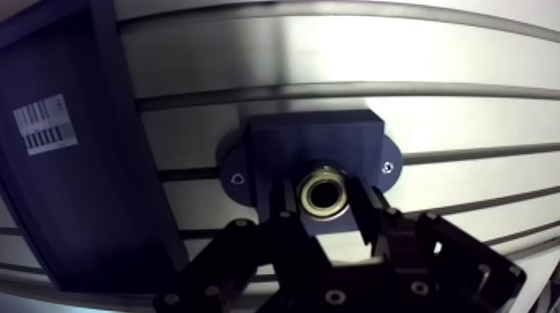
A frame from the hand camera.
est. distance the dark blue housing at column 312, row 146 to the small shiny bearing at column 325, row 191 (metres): 0.03
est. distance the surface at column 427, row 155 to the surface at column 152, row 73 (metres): 0.19
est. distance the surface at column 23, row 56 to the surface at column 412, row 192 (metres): 0.29
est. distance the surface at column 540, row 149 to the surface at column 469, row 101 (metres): 0.11
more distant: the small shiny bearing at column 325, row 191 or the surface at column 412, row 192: surface at column 412, row 192
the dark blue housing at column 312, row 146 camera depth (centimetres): 17
